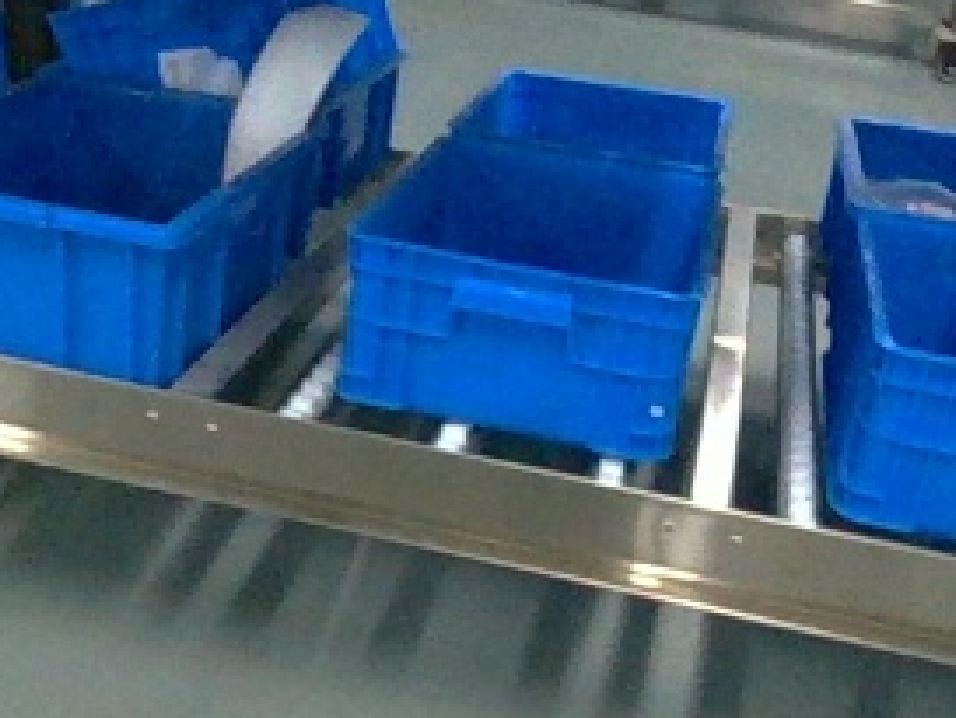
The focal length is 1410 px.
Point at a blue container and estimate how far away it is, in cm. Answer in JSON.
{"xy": [527, 274], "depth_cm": 120.6}
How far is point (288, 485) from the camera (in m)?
1.265
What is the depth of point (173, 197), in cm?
166.5
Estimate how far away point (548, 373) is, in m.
1.260
